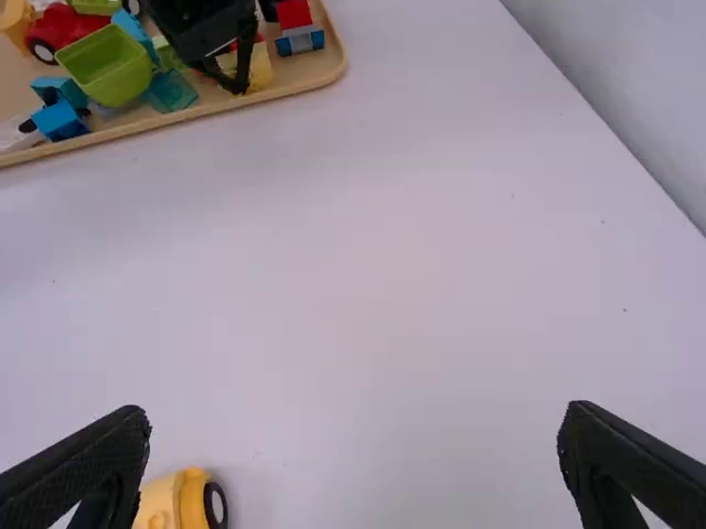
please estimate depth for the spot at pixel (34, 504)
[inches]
2.5 inches.
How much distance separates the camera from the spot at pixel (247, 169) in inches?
14.5 inches.
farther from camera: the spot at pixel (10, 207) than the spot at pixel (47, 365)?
Yes.
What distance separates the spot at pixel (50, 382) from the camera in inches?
11.4 inches.
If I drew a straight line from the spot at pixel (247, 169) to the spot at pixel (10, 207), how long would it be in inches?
8.0 inches.
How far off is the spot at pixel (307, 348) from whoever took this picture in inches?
11.5 inches.
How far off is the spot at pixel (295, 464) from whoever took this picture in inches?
10.1 inches.
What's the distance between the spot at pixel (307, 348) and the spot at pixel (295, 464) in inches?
2.8 inches.
